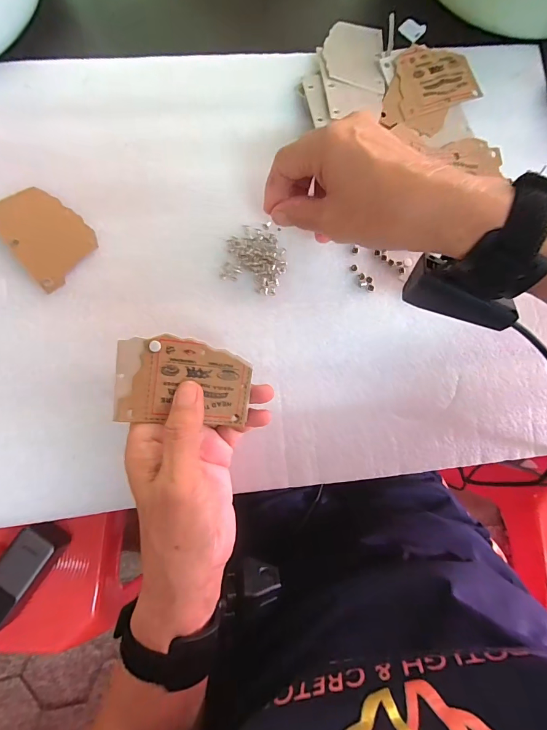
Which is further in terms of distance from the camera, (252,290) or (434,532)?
(434,532)

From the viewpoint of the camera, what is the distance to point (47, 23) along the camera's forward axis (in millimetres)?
332

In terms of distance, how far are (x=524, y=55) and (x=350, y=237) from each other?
0.309m

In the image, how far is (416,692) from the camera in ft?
0.612

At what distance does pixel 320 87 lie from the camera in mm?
305

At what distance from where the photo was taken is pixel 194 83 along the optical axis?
1.013ft

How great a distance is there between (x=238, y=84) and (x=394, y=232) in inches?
8.68

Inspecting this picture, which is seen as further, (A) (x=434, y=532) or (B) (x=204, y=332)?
(A) (x=434, y=532)

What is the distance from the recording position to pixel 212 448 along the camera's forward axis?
260mm

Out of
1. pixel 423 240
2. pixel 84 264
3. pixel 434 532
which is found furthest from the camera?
pixel 434 532

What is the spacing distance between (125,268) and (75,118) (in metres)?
0.132

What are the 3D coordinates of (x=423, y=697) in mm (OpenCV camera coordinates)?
(76, 169, 184)

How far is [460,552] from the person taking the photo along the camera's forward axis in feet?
1.081

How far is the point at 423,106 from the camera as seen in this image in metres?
0.312

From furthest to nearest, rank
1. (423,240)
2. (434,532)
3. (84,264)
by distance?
(434,532) > (84,264) > (423,240)

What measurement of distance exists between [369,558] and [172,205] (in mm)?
340

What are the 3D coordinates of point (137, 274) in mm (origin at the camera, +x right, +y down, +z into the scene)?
(-108, -72, 288)

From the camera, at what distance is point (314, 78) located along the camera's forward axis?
309 millimetres

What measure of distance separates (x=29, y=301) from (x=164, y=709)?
11.72 inches

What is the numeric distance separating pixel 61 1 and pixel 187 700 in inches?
22.94

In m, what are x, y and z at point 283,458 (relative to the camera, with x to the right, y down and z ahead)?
(0.008, 0.073, 0.283)

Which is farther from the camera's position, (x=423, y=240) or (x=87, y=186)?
(x=87, y=186)

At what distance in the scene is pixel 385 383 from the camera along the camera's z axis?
290 mm
